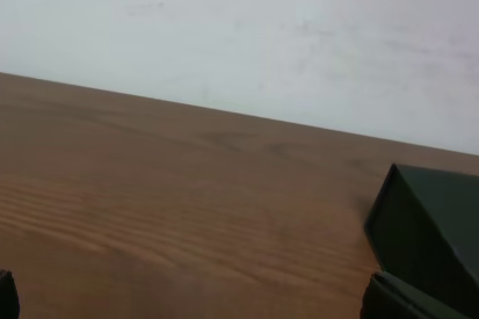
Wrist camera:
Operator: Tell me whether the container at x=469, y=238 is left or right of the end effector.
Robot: right
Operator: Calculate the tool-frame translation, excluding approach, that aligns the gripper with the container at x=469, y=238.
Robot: 0.209 metres to the right, 0.102 metres down
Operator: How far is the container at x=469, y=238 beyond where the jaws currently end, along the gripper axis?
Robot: 0.151 metres
